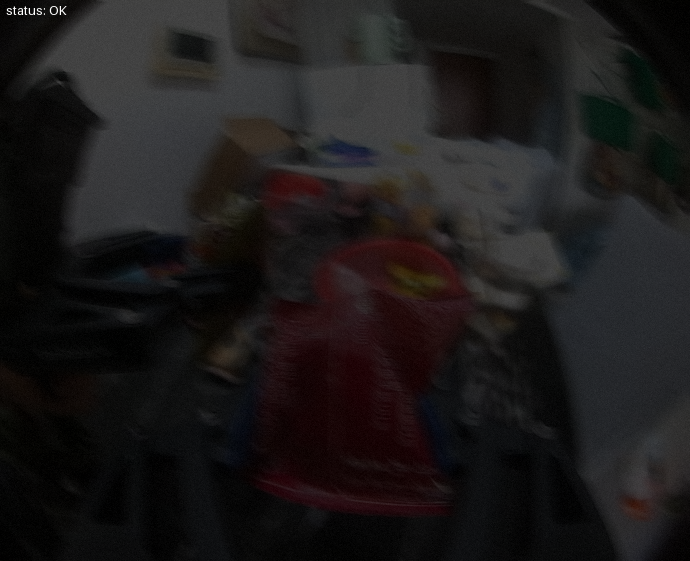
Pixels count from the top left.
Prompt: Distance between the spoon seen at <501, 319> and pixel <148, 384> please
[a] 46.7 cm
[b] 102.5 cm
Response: [a] 46.7 cm

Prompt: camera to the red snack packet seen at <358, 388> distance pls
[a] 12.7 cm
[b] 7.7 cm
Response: [b] 7.7 cm

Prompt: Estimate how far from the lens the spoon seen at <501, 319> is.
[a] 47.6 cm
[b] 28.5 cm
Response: [b] 28.5 cm

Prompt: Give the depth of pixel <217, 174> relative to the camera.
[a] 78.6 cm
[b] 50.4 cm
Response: [b] 50.4 cm

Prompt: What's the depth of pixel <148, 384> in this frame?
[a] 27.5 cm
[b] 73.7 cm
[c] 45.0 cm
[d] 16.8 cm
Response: [a] 27.5 cm

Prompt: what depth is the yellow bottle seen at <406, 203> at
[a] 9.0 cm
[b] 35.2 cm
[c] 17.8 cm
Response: [b] 35.2 cm

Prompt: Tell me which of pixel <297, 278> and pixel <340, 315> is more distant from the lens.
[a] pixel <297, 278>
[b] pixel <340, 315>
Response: [a] pixel <297, 278>

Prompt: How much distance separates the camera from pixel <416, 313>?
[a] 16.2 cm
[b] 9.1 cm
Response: [b] 9.1 cm

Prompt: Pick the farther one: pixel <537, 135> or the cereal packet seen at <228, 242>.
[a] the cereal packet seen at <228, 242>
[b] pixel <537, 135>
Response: [b] pixel <537, 135>

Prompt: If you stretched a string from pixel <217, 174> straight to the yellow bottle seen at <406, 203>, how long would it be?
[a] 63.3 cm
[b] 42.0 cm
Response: [b] 42.0 cm

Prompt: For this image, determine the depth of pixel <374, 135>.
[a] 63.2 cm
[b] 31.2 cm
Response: [a] 63.2 cm

